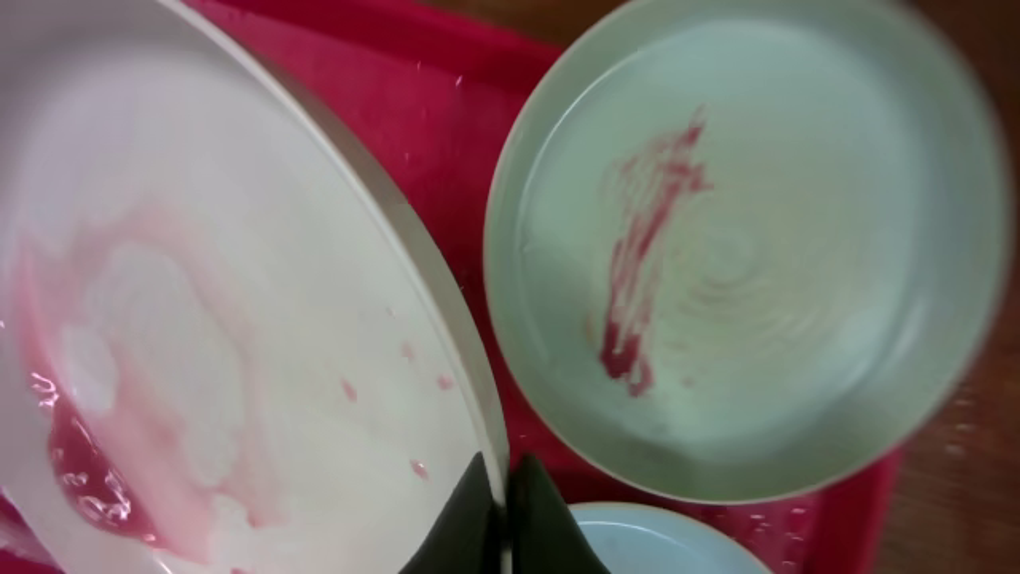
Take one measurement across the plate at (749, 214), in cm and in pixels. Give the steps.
Real size ≈ 19.8 cm
Edges: (485, 251), (1008, 251)
Size in the image = 1008 - 485 = 523 px
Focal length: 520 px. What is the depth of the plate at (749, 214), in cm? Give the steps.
Depth = focal length · real size / size in the image = 520 · 19.8 / 523 = 19.7 cm
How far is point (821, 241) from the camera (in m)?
0.209
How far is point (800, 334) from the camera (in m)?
0.212
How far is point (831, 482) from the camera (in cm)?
19.7
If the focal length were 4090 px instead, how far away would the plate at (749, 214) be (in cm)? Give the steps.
Depth = focal length · real size / size in the image = 4090 · 19.8 / 523 = 154.8 cm
